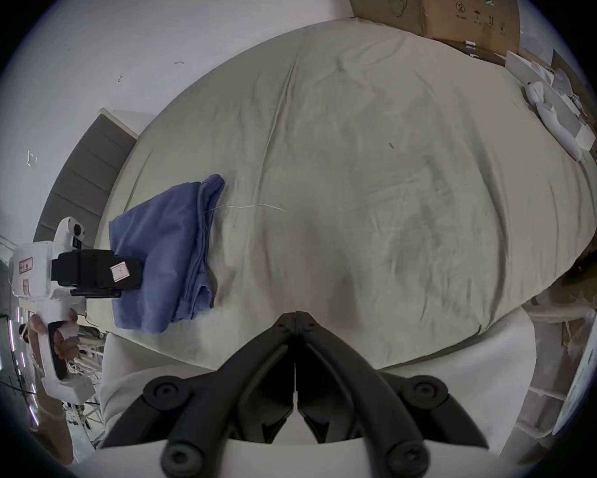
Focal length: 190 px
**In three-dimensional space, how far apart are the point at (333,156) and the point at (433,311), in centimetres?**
~15.8 centimetres.

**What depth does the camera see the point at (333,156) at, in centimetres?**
~17.0 centimetres.

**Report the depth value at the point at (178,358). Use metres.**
~0.162 metres.

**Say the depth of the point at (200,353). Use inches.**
~6.1 inches.

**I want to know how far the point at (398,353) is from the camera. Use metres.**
~0.102 metres.

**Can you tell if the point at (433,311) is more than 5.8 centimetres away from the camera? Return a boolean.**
True

